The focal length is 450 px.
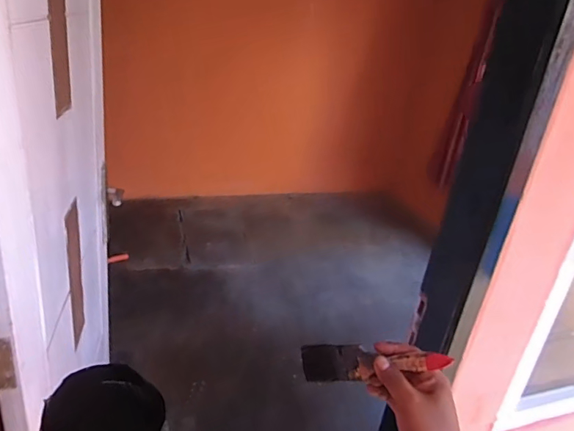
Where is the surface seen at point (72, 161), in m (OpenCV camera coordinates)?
(-0.444, -0.110, 0.911)

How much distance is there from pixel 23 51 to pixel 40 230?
0.879 ft

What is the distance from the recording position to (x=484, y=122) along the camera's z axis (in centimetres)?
69.4

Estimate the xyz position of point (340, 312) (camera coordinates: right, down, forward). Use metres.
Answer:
(0.260, 0.477, 2.222)

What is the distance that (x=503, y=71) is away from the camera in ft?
2.157

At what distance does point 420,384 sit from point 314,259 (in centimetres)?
228.2

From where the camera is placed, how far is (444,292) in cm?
80.4

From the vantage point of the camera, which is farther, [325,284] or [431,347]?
[325,284]

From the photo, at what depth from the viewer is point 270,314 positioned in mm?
2296

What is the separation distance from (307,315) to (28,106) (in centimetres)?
181.4

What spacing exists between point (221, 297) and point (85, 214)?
1283 mm

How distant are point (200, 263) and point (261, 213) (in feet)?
1.841

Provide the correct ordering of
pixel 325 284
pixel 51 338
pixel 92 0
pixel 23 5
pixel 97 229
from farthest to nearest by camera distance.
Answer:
pixel 325 284
pixel 97 229
pixel 92 0
pixel 51 338
pixel 23 5

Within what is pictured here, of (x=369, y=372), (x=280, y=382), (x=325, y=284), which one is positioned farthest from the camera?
(x=325, y=284)

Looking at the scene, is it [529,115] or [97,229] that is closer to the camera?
[529,115]

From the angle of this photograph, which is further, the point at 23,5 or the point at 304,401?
the point at 304,401

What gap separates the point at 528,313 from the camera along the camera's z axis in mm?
876

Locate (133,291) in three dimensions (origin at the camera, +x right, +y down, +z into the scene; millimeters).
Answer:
(-726, 359, 2109)

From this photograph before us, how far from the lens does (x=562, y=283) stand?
2.749 ft

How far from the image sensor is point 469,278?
2.492 feet

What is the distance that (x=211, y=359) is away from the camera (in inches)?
79.71

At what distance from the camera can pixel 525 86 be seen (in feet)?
2.118

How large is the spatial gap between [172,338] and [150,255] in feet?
2.289
